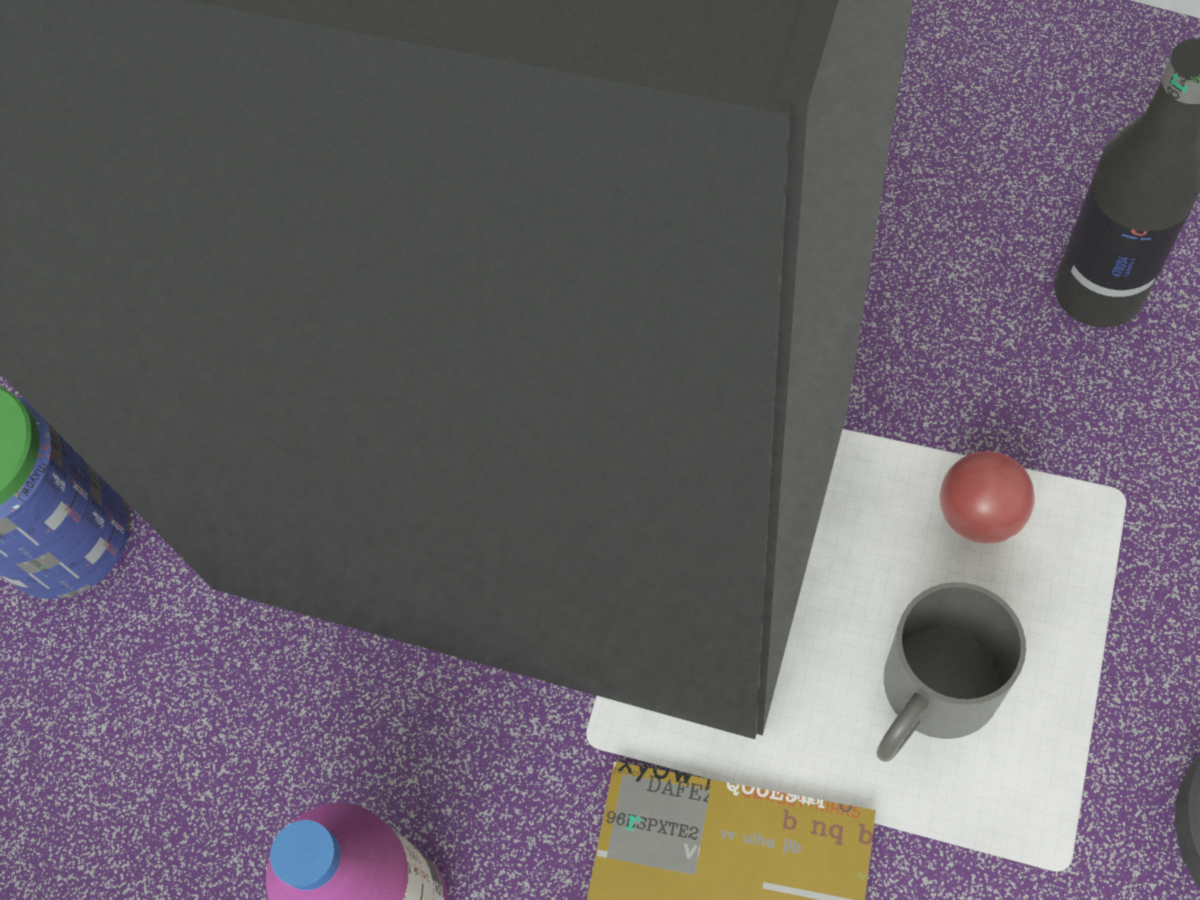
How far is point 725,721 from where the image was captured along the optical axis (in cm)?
84.1

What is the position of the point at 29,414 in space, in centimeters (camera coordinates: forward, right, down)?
(83.2, -33.0, -2.1)

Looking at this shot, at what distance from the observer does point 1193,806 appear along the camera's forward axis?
0.791 metres

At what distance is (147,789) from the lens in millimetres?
879

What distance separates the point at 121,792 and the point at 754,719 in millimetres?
389

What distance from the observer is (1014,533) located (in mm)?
868

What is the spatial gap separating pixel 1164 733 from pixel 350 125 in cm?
65.6

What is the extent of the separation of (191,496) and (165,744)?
219mm

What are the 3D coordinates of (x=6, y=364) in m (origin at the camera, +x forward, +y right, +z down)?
(0.645, -0.266, -0.038)

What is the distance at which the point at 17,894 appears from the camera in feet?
2.817

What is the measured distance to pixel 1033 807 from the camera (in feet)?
2.721

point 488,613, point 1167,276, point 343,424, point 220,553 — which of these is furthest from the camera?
point 1167,276

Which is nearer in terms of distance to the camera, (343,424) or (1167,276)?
(343,424)

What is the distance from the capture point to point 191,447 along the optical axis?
0.674 m

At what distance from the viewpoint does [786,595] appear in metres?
0.741

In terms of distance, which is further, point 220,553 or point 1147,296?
point 1147,296

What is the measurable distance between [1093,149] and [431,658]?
1.900 ft
